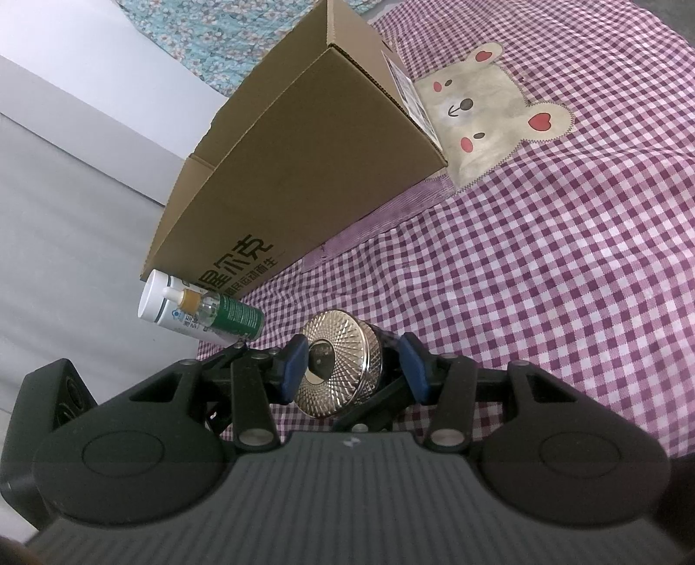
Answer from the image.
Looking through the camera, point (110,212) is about 1051 millimetres away.
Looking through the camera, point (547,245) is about 151 millimetres away.
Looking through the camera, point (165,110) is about 1026 millimetres away.
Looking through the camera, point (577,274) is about 135 millimetres away.
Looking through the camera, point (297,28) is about 289 millimetres away.
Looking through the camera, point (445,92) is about 253 millimetres away.
